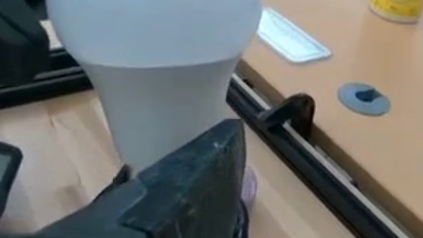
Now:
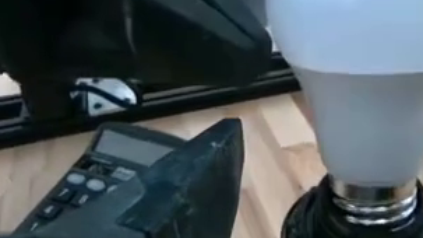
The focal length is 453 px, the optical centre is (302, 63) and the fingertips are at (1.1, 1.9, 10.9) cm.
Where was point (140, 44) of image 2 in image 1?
out of view
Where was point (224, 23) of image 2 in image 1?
out of view
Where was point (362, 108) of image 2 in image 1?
[149, 99]
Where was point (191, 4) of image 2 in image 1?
out of view
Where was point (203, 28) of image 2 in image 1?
out of view
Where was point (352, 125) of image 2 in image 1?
[142, 116]
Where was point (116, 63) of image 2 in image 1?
out of view
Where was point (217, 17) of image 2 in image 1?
out of view
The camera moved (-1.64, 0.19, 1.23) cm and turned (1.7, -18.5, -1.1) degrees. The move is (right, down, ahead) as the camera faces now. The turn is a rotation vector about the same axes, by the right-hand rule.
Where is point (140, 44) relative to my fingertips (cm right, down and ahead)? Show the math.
In image 1: out of view, so can't triangulate
Depth by eye ≈ 12.2 cm
Right of the camera = (x - centre x) × depth / focal length = (140 - 302) × 12.2 / 453 = -4.4 cm
Down from the camera = (y - centre y) × depth / focal length = (44 - 63) × 12.2 / 453 = -0.5 cm
Offset = (right, down, depth) - fingertips = (-4.4, -0.5, 12.2) - (1.1, 1.9, 10.9) = (-5.5, -2.4, 1.3) cm
Is that point where the fingertips would close? no
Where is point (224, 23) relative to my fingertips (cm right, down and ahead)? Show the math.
In image 1: out of view, so can't triangulate
Depth by eye ≈ 11.2 cm
Right of the camera = (x - centre x) × depth / focal length = (224 - 302) × 11.2 / 453 = -1.9 cm
Down from the camera = (y - centre y) × depth / focal length = (23 - 63) × 11.2 / 453 = -1.0 cm
Offset = (right, down, depth) - fingertips = (-1.9, -1.0, 11.2) - (1.1, 1.9, 10.9) = (-3.0, -2.9, 0.3) cm
Is that point where the fingertips would close? no
